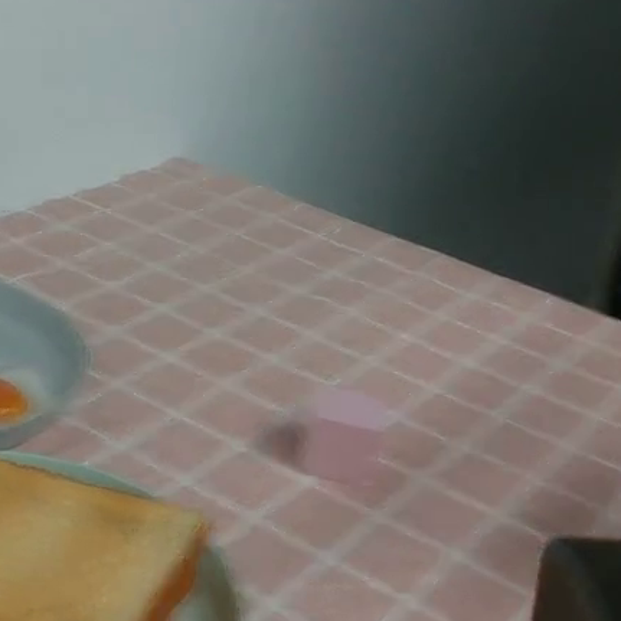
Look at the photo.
Which lies at a shorter distance from the camera: the toast at 12,569 or the pink cube at 345,422?
Looks like the toast.
Do you know how wide the pink cube at 345,422 is?
About 4.1 cm across.
